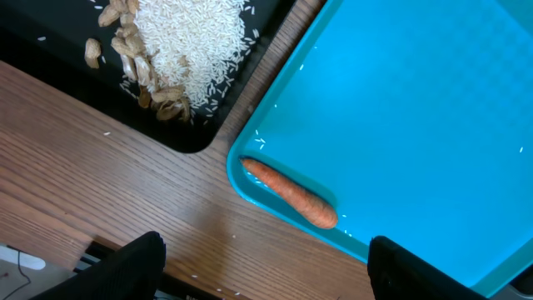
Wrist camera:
Query: Moving the black tray at column 62, row 20 away from the photo's centre by pulling: which side is the puller on, left or right?
Result: left
Query: If the image gets a direction arrow showing which way the carrot must move to reach the gripper, does it point left or right?
Result: left
Query: If each half of the frame held a separate inventory, which half's inventory, left or right, would contain the black tray at column 62, row 20?
Result: left
Query: From the camera's view, does the carrot add to the count of things on the gripper's left side?
Result: no
